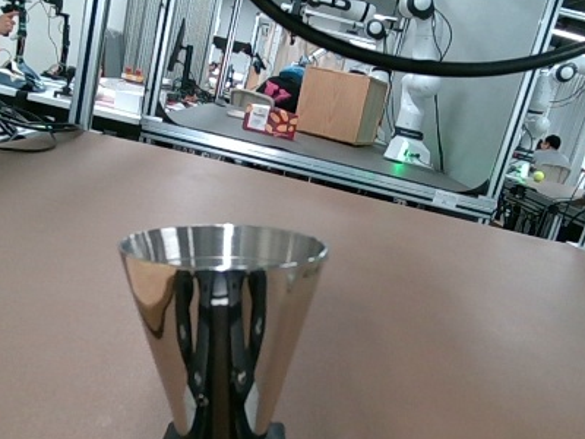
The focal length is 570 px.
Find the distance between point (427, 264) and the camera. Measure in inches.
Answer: Maybe 31.8 inches.
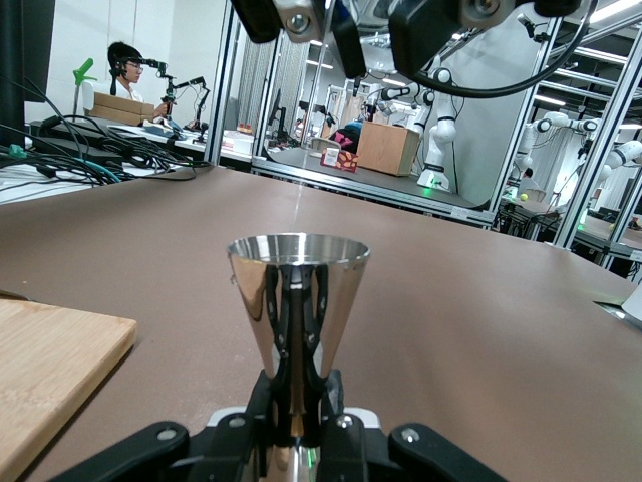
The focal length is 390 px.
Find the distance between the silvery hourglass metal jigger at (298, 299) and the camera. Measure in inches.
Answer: Maybe 4.3 inches.
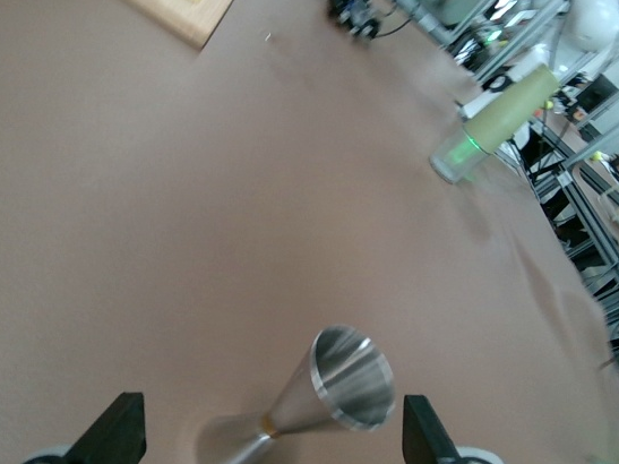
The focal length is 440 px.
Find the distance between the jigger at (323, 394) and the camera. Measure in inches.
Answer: Maybe 7.6 inches.
